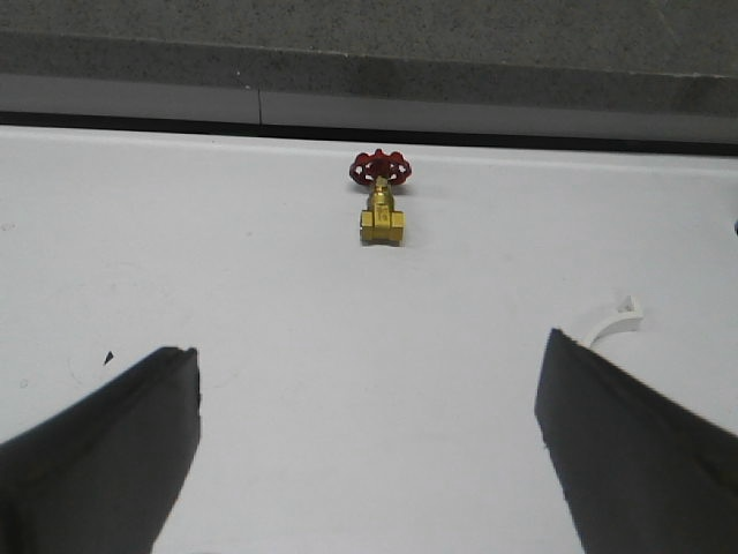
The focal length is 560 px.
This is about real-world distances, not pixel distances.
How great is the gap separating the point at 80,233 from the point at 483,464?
34.4 cm

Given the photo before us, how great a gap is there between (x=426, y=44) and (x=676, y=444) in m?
0.44

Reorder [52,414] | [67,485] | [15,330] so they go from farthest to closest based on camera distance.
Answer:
[15,330]
[52,414]
[67,485]

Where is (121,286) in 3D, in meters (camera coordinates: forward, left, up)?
(0.418, 0.183, -0.026)

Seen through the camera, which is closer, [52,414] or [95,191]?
[52,414]

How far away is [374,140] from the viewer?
54.8 cm

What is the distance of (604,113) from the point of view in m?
0.53

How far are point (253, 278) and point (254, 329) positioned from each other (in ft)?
0.15

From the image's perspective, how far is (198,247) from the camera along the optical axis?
0.45m

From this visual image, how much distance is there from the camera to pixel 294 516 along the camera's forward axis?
1.081 ft

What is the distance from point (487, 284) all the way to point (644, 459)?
36.6cm

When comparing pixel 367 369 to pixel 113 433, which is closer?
pixel 113 433

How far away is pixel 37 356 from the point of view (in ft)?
1.25

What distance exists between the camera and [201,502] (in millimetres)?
331

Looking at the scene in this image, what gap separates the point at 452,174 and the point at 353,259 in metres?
0.14

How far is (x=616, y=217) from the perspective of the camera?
1.635 feet

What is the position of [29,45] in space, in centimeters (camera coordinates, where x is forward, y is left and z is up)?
(44.7, 26.8, 16.2)

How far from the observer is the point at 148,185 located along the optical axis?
483 mm

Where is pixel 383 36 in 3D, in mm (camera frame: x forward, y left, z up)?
(475, -11, 180)

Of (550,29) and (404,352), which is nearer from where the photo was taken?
(404,352)

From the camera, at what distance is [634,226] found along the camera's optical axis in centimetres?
49.3

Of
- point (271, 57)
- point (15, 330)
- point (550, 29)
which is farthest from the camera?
point (550, 29)

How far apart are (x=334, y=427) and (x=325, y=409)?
14mm
